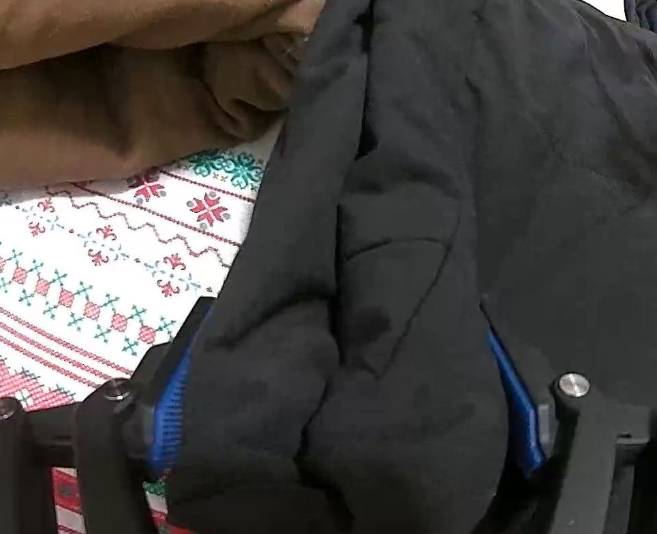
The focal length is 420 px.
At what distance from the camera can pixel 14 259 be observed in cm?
11.1

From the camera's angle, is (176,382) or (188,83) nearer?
(176,382)

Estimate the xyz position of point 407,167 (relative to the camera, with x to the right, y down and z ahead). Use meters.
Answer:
(0.022, -0.027, 0.112)

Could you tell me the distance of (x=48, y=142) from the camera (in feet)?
0.369

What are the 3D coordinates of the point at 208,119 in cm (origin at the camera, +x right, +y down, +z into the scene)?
(-4.3, -5.1, 13.9)

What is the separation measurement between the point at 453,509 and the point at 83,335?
10.9 centimetres

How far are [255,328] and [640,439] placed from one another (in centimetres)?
9.1

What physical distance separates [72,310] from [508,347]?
12.4cm

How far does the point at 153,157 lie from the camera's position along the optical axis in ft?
0.433

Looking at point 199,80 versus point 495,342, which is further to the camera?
point 199,80

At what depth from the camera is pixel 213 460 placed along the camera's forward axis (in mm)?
78

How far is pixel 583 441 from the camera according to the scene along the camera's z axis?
0.217ft

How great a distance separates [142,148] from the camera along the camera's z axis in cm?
12.9

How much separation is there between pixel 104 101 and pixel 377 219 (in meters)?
0.101

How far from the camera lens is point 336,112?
0.387 ft

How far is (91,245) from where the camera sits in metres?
0.121
